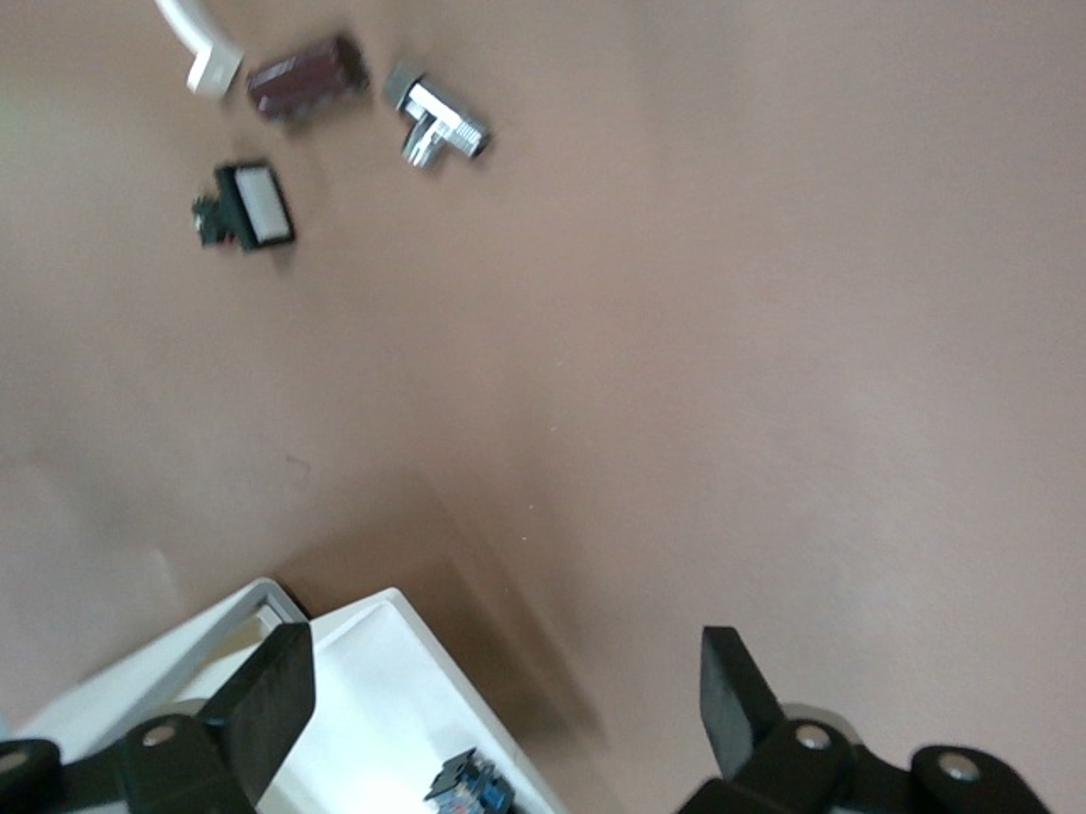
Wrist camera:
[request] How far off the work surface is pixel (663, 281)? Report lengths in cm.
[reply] 0.0
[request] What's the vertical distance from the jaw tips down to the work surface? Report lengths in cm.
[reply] 23.8
